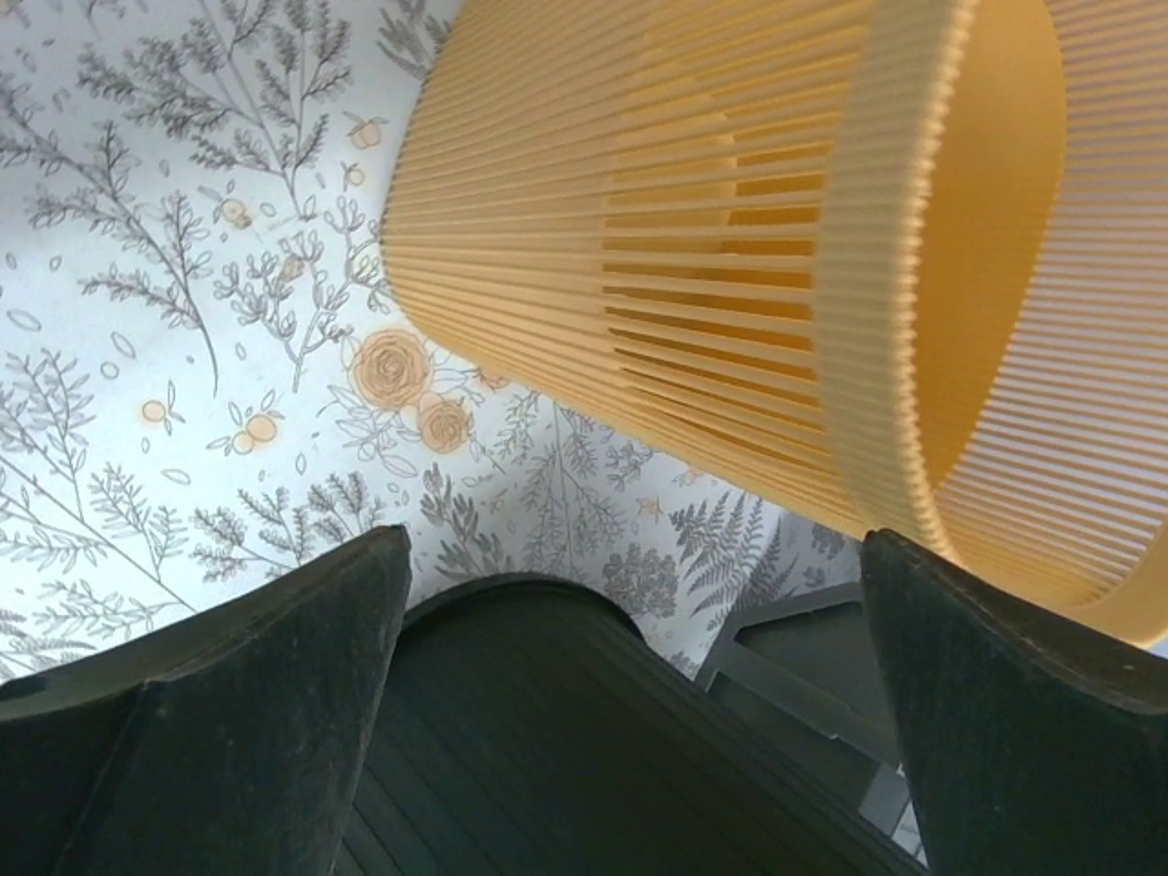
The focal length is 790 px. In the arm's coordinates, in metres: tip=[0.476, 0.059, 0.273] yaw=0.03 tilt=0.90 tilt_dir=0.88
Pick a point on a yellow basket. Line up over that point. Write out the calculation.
Yellow basket: pixel (893, 245)
Spot straight below the gripper: (267, 377)
Offset right in the picture ≈ 0.020 m
Offset up in the picture ≈ 0.054 m
Picture right, in the arm's axes = (cos(yaw), sin(yaw)) = (cos(0.03), sin(0.03)) = (1.000, 0.030)
Picture up, in the arm's axes = (-sin(yaw), cos(yaw)) = (-0.030, 1.000)
Move = offset right · picture right + offset up · picture up = 0.020 · (1.000, 0.030) + 0.054 · (-0.030, 1.000) = (0.018, 0.055) m
Target = tip + move = (0.476, 0.059) + (0.018, 0.055) = (0.494, 0.114) m
Distance to move = √(0.018² + 0.055²) = 0.058 m
Lined up before the move (within 0.02 m)? 0.058 ≥ 0.02, so no
